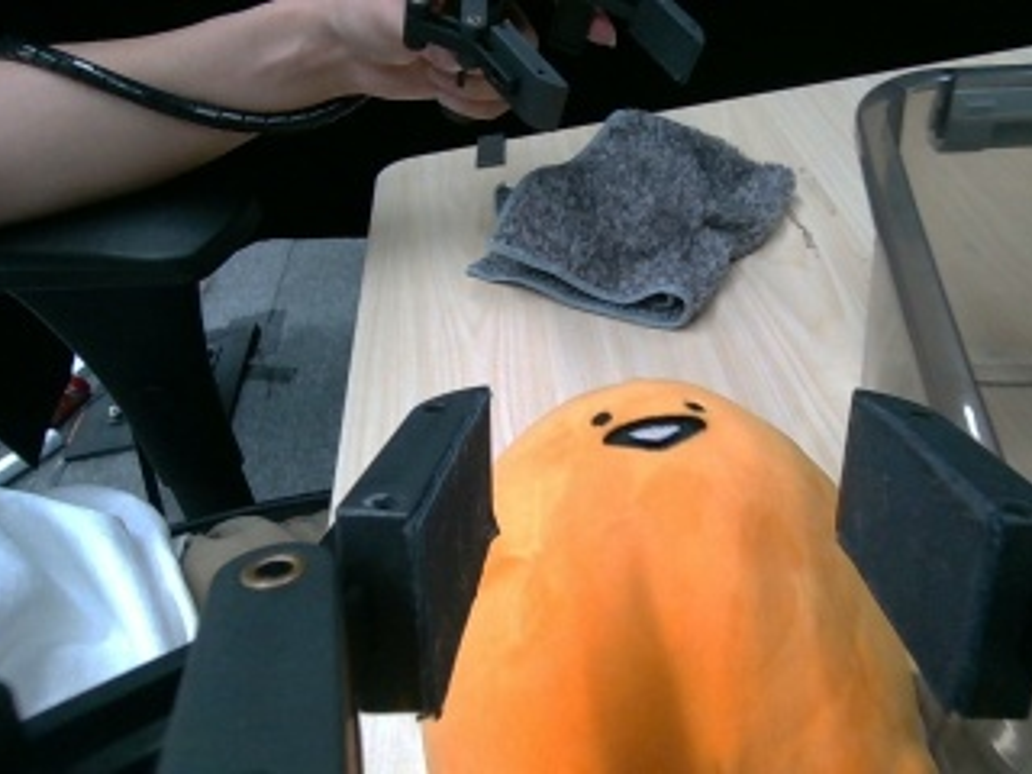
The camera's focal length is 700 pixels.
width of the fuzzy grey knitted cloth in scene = 124 mm
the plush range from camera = 144 mm
